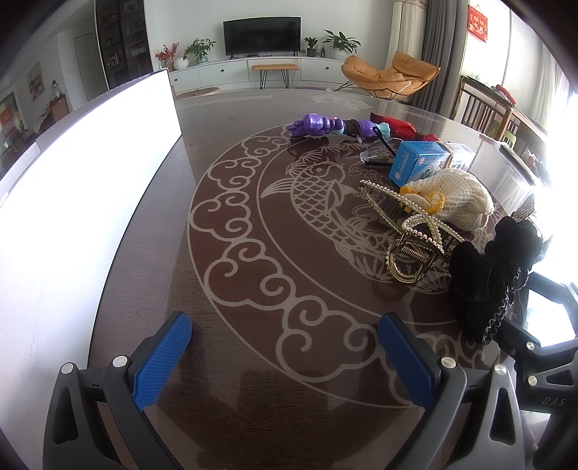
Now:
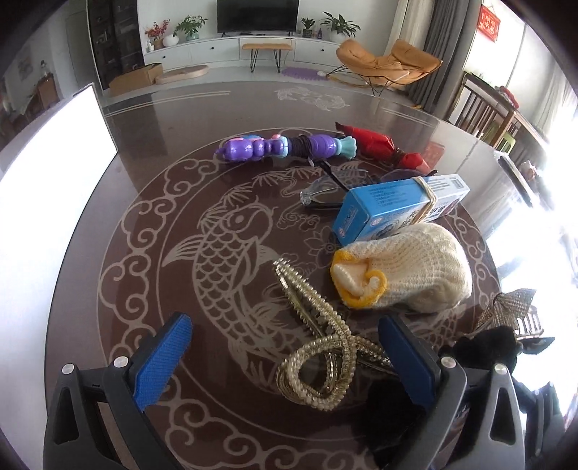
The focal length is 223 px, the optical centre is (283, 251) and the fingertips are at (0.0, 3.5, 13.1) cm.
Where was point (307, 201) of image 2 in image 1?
[367, 159]
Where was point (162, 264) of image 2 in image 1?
[260, 196]
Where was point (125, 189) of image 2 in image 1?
[202, 155]
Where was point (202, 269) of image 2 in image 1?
[299, 198]
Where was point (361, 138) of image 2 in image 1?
[391, 124]
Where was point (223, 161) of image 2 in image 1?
[291, 138]
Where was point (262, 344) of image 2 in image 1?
[361, 244]
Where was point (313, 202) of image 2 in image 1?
[370, 160]
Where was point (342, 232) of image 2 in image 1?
[397, 175]
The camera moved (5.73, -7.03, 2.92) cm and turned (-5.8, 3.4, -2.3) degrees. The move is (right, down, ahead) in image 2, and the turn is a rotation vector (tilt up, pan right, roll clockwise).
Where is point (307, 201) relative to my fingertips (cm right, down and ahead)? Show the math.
Same point in image 1: (367, 159)
Lens distortion: too large to triangulate
Depth by eye ≈ 16.1 cm
Right of the camera = (x - centre x) × depth / focal length = (307 - 283) × 16.1 / 223 = 1.7 cm
Down from the camera = (y - centre y) × depth / focal length = (201 - 251) × 16.1 / 223 = -3.6 cm
From the fingertips = (right, down, depth) - fingertips = (1.7, -3.6, 16.1) - (0.0, 3.5, 13.1) = (1.7, -7.1, 3.0) cm
If I closed now, would that point be between the fingertips? no
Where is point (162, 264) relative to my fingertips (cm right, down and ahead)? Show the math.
Same point in image 1: (260, 196)
Lens distortion: large, but it has little effect on this depth
With the camera's turn undone = (260, 196) rotated by (5.8, -3.4, 2.3) degrees = (248, 170)
Shift in y = 170 - 264 = -94 px
Pixels from centre = 170 - 251 = -81 px
Depth = (focal length × move down - pixels from centre × move ahead) / shift = (223 × (-7.03) - (-81) × 2.92) / (-94) = (-1567.69 - (-236.52)) / (-94) = -1331.17 / (-94) = 14.2 cm
Right of the camera ≈ -8.7 cm
Down from the camera ≈ 0.9 cm
From the fingertips = (right, down, depth) - fingertips = (-8.7, 0.9, 14.2) - (0.0, 3.5, 13.1) = (-8.7, -2.6, 1.1) cm
If I closed now, would that point be between the fingertips? no
